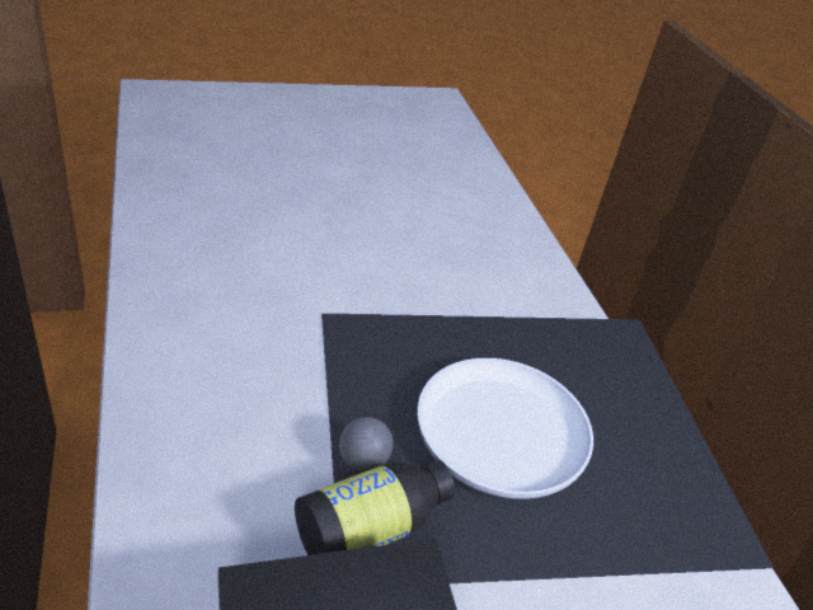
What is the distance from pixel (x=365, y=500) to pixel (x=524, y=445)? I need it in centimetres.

17.8

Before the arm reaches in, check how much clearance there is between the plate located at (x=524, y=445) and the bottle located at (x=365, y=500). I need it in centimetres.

1.3

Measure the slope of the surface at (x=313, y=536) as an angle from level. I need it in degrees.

90

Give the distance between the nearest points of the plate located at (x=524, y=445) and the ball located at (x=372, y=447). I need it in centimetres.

2.8

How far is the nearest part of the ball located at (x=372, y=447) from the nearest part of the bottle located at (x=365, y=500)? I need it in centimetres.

1.1

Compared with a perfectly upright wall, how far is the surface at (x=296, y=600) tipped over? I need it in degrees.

90

